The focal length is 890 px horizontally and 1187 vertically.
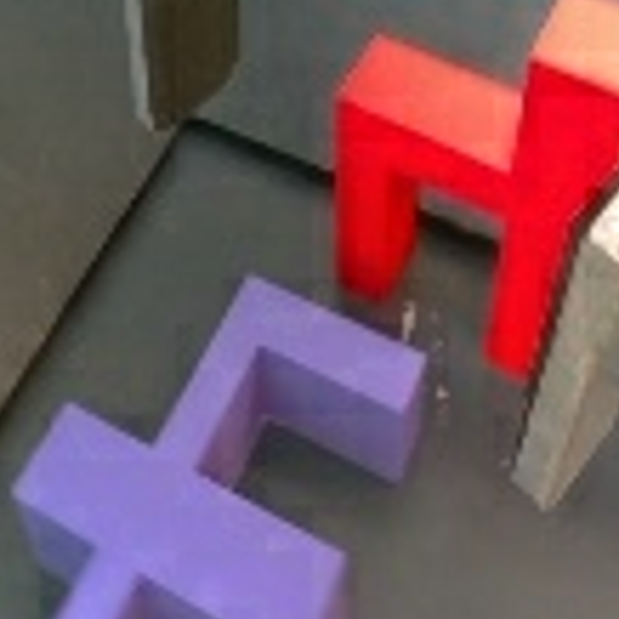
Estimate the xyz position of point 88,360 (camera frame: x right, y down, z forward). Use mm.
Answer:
(-83, 15, 334)

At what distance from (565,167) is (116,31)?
0.198 metres

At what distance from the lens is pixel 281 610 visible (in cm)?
24.5

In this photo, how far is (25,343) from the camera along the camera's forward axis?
1.066ft

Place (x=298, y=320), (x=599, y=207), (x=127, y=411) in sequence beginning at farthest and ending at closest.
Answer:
1. (x=127, y=411)
2. (x=298, y=320)
3. (x=599, y=207)

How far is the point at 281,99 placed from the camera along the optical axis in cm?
38.3

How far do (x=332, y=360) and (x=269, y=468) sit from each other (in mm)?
39

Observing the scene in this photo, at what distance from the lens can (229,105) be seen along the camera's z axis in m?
0.391

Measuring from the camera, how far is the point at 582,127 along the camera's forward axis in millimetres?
261

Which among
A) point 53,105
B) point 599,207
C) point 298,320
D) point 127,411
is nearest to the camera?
point 599,207

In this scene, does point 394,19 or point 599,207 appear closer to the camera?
point 599,207

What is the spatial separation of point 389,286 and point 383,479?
6.5 centimetres

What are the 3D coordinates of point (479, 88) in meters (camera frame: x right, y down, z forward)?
(0.057, -0.055, 0.303)

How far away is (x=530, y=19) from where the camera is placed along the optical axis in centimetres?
34.8

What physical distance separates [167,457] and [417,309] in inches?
4.55

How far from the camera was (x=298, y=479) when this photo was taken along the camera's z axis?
30.4 cm

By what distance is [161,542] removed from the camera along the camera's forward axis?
0.846 ft

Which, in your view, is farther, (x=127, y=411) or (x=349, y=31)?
(x=349, y=31)

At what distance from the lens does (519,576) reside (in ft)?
0.929

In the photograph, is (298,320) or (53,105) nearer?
(298,320)

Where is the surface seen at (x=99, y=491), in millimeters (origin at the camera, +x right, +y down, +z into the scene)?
(-64, 42, 268)

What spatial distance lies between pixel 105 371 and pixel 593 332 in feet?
0.787

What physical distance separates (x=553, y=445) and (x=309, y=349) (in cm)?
16.4
